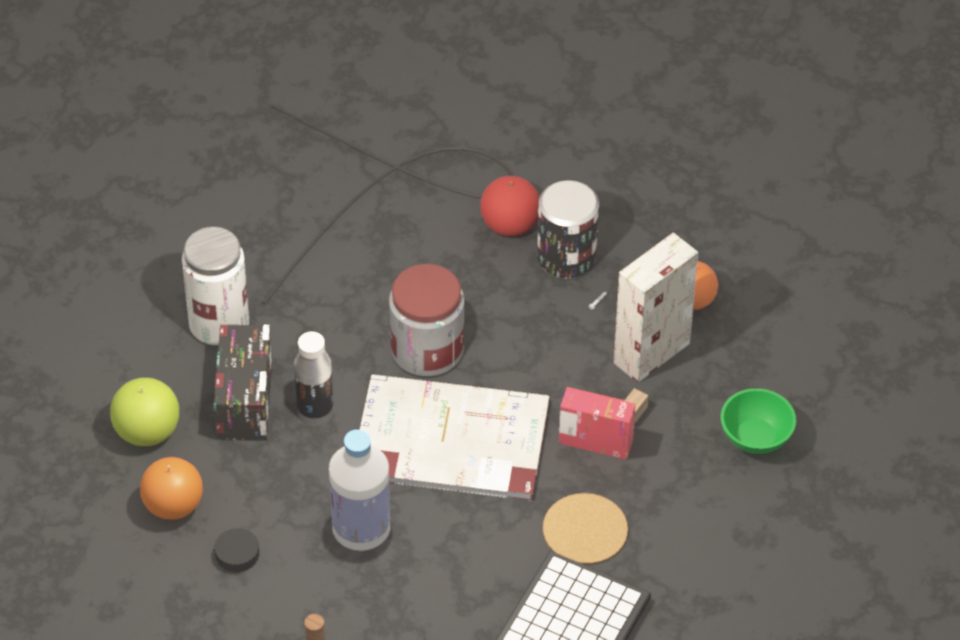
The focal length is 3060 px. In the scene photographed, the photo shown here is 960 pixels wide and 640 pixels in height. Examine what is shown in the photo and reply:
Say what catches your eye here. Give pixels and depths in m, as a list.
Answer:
- bowl (758,420): 3.687 m
- book (456,435): 3.659 m

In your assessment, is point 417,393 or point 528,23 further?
point 528,23

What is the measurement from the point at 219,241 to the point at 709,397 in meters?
0.622

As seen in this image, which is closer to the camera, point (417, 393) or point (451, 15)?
point (417, 393)

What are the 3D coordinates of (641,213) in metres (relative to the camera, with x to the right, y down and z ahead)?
(0.206, -0.136, 3.899)

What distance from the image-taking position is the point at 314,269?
3.837m

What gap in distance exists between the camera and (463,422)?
3.672 meters

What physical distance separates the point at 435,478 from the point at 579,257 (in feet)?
1.194

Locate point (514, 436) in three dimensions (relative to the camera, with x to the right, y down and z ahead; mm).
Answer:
(41, 139, 3659)

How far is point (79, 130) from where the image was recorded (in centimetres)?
398.3

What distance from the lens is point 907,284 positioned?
3.827 meters

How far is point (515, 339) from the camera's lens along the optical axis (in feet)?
12.364

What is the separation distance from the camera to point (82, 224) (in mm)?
3882

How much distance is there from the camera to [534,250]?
385.9 centimetres

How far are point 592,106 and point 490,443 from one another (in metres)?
0.577

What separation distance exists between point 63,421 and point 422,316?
17.86 inches

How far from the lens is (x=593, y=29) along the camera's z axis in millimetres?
4103
